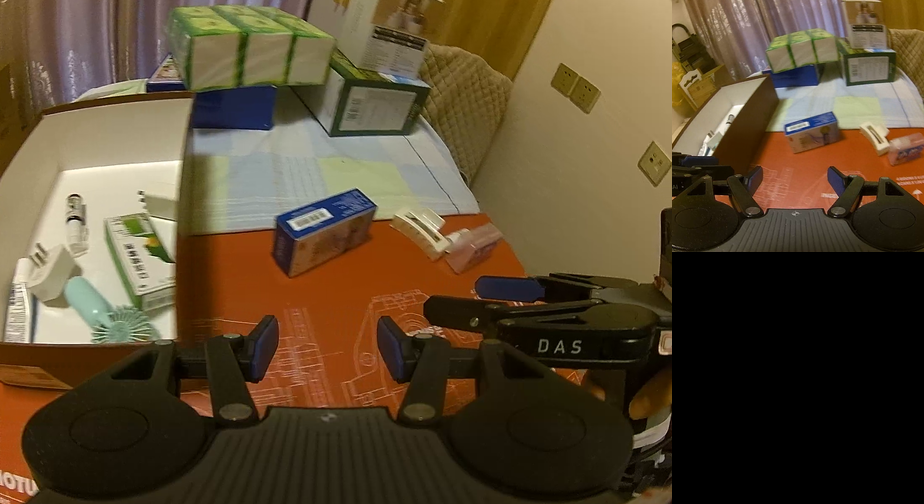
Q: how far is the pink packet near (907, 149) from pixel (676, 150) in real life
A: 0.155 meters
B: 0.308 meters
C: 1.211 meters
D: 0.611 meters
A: D
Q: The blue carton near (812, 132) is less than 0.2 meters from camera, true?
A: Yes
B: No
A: B
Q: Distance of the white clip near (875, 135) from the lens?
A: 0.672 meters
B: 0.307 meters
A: B
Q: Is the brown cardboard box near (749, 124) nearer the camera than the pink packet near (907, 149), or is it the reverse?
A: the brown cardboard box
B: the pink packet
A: B
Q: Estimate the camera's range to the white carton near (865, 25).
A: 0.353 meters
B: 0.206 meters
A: A
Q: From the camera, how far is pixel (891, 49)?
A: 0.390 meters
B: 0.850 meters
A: A
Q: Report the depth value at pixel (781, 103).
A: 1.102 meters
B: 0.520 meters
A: B
